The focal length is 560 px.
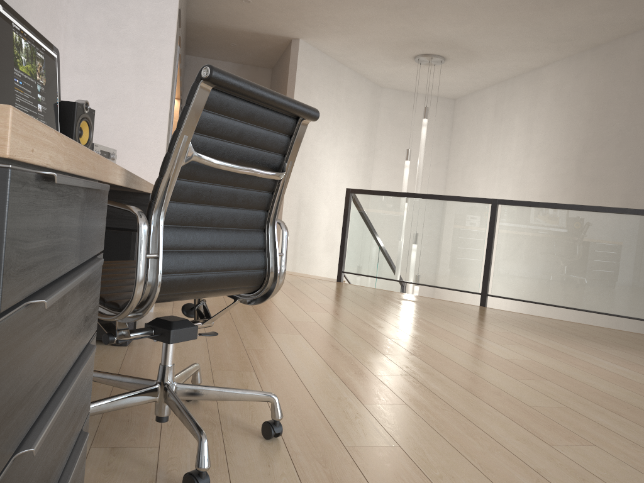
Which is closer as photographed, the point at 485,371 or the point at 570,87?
the point at 485,371

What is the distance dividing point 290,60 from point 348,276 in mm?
2618

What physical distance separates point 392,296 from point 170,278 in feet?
13.2

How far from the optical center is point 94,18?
10.5 ft

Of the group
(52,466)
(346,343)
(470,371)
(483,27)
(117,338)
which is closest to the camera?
(52,466)

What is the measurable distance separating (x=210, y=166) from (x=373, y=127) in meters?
7.26

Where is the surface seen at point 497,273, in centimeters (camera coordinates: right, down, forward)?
(161, 29, 512)

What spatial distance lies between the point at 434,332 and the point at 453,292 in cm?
473

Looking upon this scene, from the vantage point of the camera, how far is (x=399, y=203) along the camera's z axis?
5621mm

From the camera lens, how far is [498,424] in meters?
2.02

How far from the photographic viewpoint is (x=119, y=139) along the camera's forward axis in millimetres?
3281

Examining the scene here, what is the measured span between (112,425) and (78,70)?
2.30m

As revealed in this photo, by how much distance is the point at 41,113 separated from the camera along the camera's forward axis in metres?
2.19

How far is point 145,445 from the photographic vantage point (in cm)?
155

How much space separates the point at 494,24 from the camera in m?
5.40

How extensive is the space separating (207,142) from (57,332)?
74cm

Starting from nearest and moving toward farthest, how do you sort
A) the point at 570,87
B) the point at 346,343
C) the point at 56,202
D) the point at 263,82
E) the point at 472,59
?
the point at 56,202 < the point at 346,343 < the point at 570,87 < the point at 472,59 < the point at 263,82

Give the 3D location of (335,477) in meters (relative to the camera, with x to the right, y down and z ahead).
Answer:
(0.04, 0.63, 1.48)

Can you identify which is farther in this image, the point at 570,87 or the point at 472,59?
the point at 472,59

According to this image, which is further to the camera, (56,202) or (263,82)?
(263,82)

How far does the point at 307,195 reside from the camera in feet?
22.9

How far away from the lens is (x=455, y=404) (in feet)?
7.21

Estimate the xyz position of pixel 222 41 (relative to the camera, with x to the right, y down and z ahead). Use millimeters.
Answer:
(-1226, -2471, 6903)
